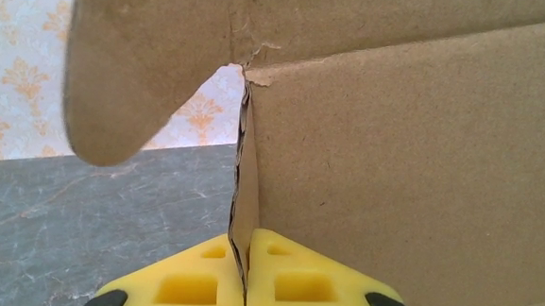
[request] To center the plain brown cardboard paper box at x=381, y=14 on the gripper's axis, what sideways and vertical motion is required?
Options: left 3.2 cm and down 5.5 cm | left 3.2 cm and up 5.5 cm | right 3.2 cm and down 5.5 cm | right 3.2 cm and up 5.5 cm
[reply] right 3.2 cm and up 5.5 cm
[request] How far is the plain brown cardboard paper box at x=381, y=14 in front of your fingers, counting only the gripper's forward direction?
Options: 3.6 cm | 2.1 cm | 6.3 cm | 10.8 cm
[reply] 2.1 cm
